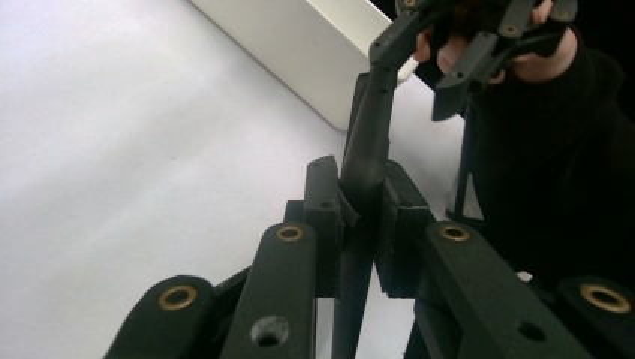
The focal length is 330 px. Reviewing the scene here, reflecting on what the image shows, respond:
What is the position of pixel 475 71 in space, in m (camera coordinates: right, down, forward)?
(0.069, -0.048, 0.142)

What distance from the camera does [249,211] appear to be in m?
0.266

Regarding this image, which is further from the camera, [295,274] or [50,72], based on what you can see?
[50,72]

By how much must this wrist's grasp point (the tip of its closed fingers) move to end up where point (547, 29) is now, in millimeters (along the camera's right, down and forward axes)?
(108, -80, 54)

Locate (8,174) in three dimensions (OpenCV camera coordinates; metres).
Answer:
(-0.190, -0.003, 0.198)

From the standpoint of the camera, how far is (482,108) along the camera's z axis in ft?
0.972

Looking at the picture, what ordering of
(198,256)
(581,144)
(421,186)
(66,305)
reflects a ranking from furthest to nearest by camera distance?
(421,186), (581,144), (198,256), (66,305)

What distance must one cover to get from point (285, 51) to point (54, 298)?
0.272 m

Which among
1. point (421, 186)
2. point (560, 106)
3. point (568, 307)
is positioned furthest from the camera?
point (421, 186)

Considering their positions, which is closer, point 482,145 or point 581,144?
point 581,144

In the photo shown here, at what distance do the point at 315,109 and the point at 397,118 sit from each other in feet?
0.436

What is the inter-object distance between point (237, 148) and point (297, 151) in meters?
0.061

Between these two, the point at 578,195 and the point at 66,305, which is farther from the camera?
the point at 578,195

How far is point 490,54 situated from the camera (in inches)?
5.88

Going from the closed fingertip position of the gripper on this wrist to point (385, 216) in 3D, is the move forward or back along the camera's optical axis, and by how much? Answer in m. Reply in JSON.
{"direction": "back", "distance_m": 0.025}

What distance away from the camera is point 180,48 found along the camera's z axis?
313mm

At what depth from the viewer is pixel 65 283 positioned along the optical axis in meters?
0.186

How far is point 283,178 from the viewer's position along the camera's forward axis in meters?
0.299

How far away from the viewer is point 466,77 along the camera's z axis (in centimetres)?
13.7

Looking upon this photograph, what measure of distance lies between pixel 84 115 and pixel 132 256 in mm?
114

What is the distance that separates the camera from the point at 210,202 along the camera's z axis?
0.253 m

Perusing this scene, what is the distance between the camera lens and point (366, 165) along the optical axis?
0.091 metres

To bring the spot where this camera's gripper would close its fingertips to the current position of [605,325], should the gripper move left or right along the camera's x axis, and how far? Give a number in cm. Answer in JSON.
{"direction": "right", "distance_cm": 3.5}

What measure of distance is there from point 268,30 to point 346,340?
0.975 feet

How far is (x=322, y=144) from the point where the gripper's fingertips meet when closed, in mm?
238

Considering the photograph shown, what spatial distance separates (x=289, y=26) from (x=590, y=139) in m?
0.288

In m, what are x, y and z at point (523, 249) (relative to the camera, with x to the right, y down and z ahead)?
(0.230, 0.078, 0.361)
